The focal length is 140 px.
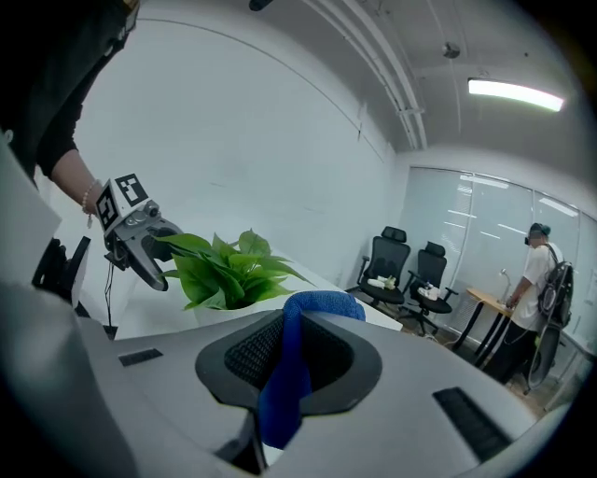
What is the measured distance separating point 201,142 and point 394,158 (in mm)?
2836

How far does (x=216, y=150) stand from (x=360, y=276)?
1818mm

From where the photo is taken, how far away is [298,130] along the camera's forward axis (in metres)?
0.905

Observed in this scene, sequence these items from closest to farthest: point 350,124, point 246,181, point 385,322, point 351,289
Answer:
point 385,322 < point 246,181 < point 350,124 < point 351,289

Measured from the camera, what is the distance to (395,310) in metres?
1.713

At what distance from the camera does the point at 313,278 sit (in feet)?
1.944

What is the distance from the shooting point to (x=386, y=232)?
5.766 ft

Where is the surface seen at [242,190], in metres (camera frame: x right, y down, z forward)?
(-0.336, -0.297, 0.809)

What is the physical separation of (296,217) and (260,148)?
0.557 metres

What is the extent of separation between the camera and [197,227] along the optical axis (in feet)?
2.302

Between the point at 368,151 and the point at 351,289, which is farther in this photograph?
the point at 351,289

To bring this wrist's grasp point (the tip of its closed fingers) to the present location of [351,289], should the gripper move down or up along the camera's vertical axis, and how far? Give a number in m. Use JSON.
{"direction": "down", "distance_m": 0.772}

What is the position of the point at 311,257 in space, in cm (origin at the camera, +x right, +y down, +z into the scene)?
(13.6, 17.2, 135.0)

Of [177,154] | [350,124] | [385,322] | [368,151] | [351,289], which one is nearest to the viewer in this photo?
[385,322]

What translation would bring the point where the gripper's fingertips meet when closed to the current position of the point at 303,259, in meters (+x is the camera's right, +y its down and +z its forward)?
(0.069, 0.129, 1.191)

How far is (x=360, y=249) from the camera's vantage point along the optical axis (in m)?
1.962

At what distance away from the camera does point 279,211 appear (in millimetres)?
1010

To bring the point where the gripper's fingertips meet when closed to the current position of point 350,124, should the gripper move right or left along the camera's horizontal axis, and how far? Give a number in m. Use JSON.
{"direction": "right", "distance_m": 0.572}

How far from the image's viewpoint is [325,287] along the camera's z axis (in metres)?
0.525

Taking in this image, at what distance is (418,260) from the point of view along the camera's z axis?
5.404 ft

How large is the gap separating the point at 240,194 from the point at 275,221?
1.039 ft

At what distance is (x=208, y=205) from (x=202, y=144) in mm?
346

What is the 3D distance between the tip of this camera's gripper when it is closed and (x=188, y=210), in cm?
82.4

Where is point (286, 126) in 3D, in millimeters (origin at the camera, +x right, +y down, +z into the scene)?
(-72, -803, 848)

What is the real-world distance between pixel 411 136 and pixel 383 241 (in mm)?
1770

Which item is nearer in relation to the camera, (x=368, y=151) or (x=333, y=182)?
(x=333, y=182)

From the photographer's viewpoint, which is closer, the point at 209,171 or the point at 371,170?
the point at 209,171
